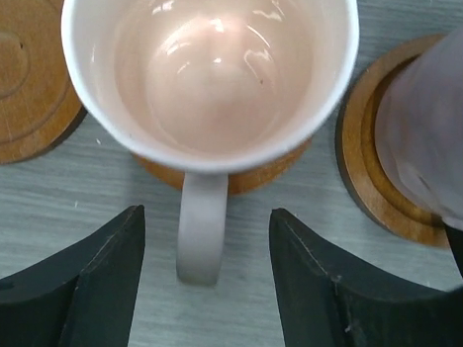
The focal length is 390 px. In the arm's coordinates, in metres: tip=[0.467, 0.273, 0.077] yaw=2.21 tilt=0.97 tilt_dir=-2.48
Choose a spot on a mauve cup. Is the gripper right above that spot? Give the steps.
Mauve cup: at (455, 121)
Spot straight below the gripper: (205, 216)
Offset right in the picture ≈ 0.078 m
Offset up in the picture ≈ 0.030 m
Picture right, in the arm's axes = (cos(yaw), sin(yaw)) = (cos(2.21), sin(2.21)) = (-0.597, 0.803)
Picture up, in the arm's axes = (-sin(yaw), cos(yaw)) = (-0.803, -0.597)
Move = offset right × picture right + offset up × picture up = 0.078 × (-0.597, 0.803) + 0.030 × (-0.803, -0.597) = (-0.071, 0.045) m
Goal = tip + move = (0.467, 0.273) + (-0.071, 0.045) = (0.396, 0.318) m
Length of the move = √((-0.071)² + 0.045²) = 0.084 m
Lined up (within 0.02 m)? 0.084 ≥ 0.02, so no
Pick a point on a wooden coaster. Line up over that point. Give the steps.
Wooden coaster: at (243, 182)
Spot straight below the gripper: (205, 216)
Offset right in the picture ≈ 0.017 m
Offset up in the picture ≈ 0.016 m
Picture right, in the arm's axes = (cos(yaw), sin(yaw)) = (cos(2.21), sin(2.21)) = (-0.597, 0.803)
Picture up, in the arm's axes = (-sin(yaw), cos(yaw)) = (-0.803, -0.597)
Move = offset right × picture right + offset up × picture up = 0.017 × (-0.597, 0.803) + 0.016 × (-0.803, -0.597) = (-0.023, 0.004) m
Goal = tip + move = (0.467, 0.273) + (-0.023, 0.004) = (0.444, 0.277) m
Length of the move = √((-0.023)² + 0.004²) = 0.023 m
Lined up before the move (within 0.02 m)? 0.023 ≥ 0.02, so no
